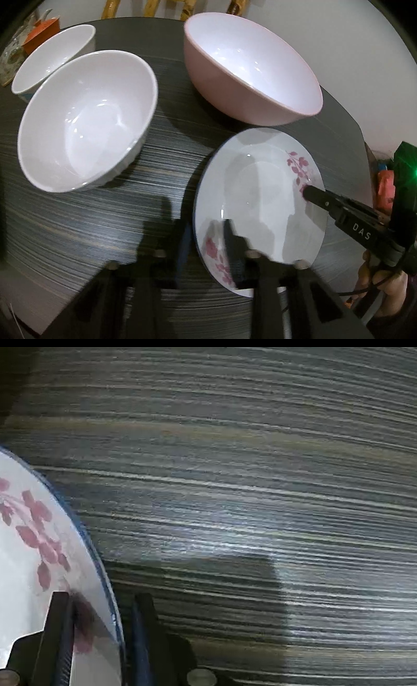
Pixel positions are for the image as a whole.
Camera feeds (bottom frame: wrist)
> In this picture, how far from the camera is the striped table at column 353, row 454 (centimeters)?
14.6 centimeters.
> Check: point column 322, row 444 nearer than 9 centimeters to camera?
No.
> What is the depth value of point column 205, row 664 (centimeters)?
12.7 centimeters.
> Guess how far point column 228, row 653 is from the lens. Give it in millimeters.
129 millimeters.
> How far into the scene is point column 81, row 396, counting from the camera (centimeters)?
14.8 centimeters.
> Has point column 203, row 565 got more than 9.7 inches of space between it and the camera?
No.
